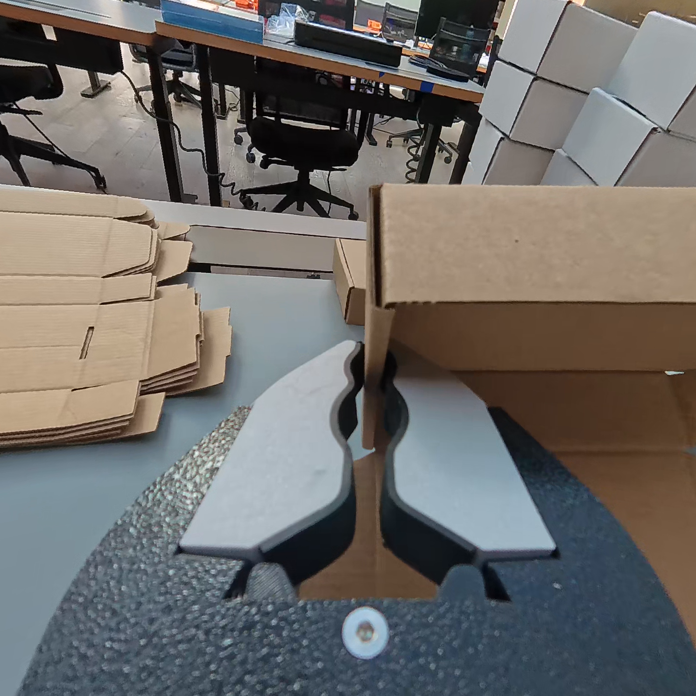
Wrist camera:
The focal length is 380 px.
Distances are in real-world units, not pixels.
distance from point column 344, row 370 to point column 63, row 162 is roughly 2.571 metres
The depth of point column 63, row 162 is 2.051 metres.
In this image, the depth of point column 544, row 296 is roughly 0.080 metres.
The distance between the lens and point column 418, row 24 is 3.674 metres.
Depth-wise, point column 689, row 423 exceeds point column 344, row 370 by 0.064 metres.
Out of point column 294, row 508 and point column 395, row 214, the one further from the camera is point column 395, row 214.
